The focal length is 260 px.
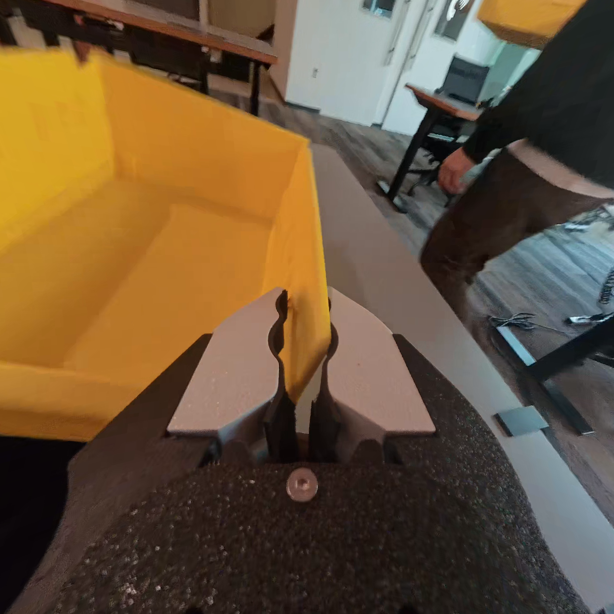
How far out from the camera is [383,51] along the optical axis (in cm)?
363.7

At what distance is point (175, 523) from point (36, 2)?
1.955 meters

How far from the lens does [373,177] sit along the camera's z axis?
8.677 ft

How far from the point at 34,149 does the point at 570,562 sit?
45.5cm

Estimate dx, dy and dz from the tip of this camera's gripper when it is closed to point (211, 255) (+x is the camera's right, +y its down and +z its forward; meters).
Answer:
(-0.092, -0.042, 0.108)

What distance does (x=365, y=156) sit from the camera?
3.071 metres

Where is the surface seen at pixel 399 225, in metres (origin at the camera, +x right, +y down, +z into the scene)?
(0.737, -0.650, 2.050)

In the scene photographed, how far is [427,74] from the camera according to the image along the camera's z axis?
12.869 feet

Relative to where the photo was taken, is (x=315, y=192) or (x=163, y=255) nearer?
(x=315, y=192)

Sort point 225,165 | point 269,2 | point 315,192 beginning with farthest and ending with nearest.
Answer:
point 269,2 → point 225,165 → point 315,192

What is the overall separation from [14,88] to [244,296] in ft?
0.667

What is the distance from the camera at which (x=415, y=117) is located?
14.189 feet

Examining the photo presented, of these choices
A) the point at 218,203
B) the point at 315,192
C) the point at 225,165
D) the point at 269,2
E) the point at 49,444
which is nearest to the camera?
the point at 49,444

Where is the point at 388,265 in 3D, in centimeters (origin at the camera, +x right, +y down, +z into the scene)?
(10.6, -5.4, 33.6)

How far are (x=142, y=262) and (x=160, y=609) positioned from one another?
23.4 cm

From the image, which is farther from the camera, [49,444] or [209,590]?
[49,444]

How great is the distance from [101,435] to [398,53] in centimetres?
531.3

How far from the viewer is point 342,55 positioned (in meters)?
3.584

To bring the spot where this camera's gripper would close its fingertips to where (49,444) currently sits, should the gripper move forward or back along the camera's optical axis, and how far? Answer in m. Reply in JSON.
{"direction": "back", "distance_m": 0.019}

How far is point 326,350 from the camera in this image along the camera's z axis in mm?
97

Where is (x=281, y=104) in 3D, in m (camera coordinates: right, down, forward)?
(-0.390, -3.063, 3.901)

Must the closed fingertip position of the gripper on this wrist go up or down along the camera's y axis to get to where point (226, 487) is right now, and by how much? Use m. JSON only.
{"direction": "down", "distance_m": 0.043}

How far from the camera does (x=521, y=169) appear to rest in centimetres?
57.8

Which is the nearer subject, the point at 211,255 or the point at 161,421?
the point at 161,421

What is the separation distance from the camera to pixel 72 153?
225 millimetres

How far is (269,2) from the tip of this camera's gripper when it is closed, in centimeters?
620.8

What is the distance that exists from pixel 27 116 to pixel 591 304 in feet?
9.141
